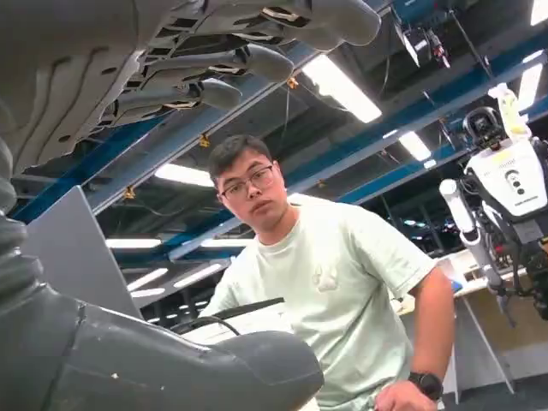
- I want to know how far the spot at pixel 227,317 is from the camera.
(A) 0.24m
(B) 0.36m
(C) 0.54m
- C
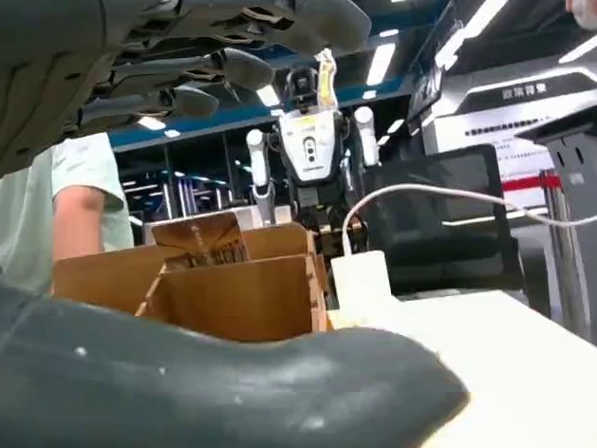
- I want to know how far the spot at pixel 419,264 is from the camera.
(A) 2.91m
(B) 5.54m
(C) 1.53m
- C
